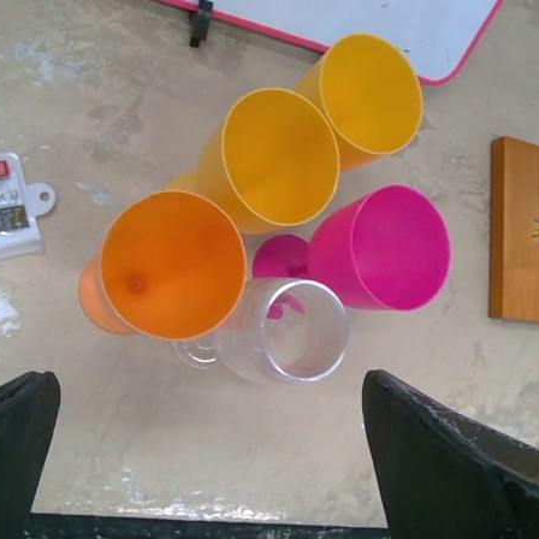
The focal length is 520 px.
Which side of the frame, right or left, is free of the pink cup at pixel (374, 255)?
left

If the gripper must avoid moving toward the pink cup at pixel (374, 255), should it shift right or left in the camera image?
left

